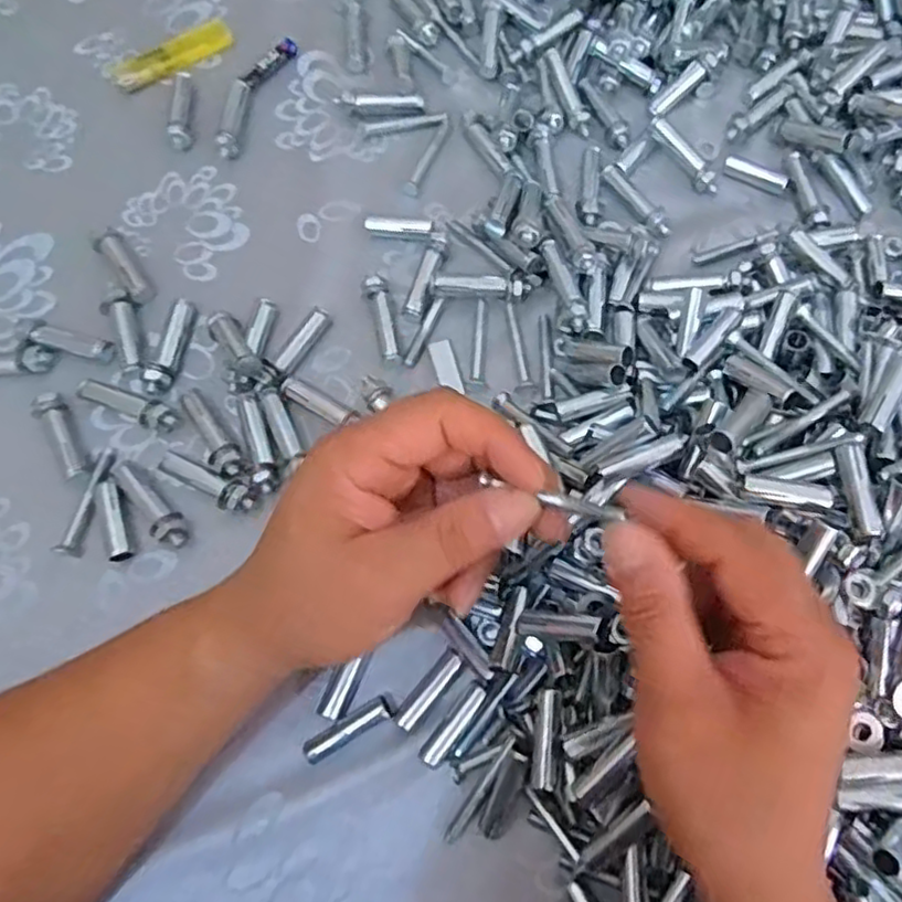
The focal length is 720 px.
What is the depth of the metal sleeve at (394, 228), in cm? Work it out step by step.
Endpoints: (363, 225), (433, 230)
Real size ≈ 4.1 cm
Size in pixels = √((433 - 363)² + (230 - 225)²) = 70 px
Distance = focal length · real size / size in pixels = 720 · 4.1 / 70 = 42.2 cm
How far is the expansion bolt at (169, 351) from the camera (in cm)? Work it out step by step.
Endpoints: (192, 302), (150, 393)
Real size ≈ 5.4 cm
Size in pixels = √((192 - 150)² + (393 - 302)²) = 100 px
Distance = focal length · real size / size in pixels = 720 · 5.4 / 100 = 38.9 cm
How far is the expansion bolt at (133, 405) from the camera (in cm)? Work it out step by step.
Endpoints: (81, 382), (176, 424)
Real size ≈ 5.4 cm
Size in pixels = √((176 - 81)² + (424 - 382)²) = 104 px
Distance = focal length · real size / size in pixels = 720 · 5.4 / 104 = 37.4 cm
